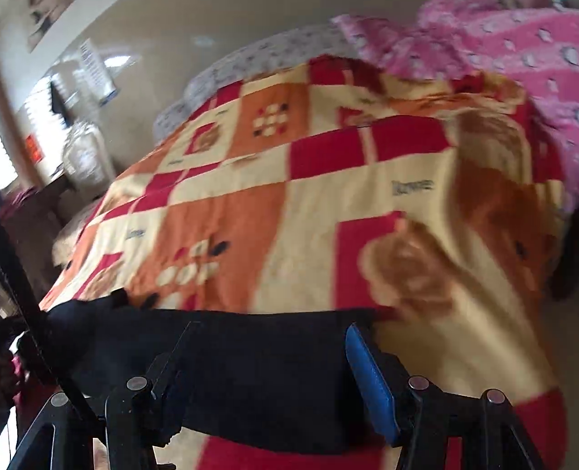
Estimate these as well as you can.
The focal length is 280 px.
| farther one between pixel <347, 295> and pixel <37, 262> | Pixel <37, 262>. |
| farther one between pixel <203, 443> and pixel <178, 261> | Pixel <178, 261>. |
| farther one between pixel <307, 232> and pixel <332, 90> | Pixel <332, 90>. |
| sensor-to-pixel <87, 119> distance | 1364 mm. |
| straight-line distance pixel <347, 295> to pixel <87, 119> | 1958 mm. |
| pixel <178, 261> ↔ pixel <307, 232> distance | 194 mm. |
